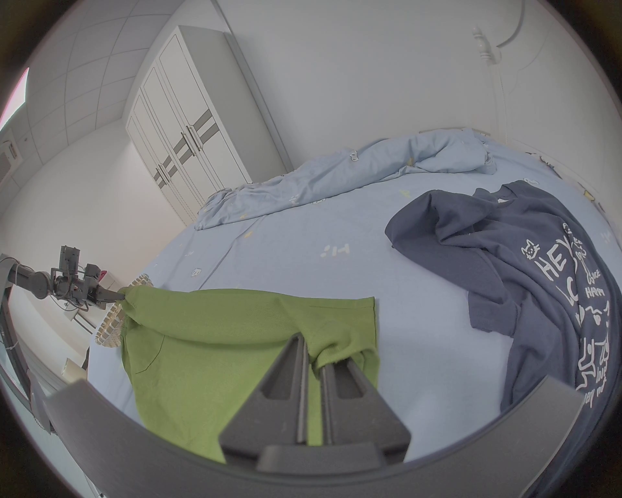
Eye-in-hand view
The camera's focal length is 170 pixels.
> Where along the depth axis is the point at (456, 186), counting from the camera, in mm? No need to be exact.
299
> What's the distance from my viewpoint to the point at (444, 266), in mm? No need to be exact.
171
> I'm trying to figure out if the point at (292, 251) or the point at (255, 148) is closer to the camera. Which?
point at (292, 251)
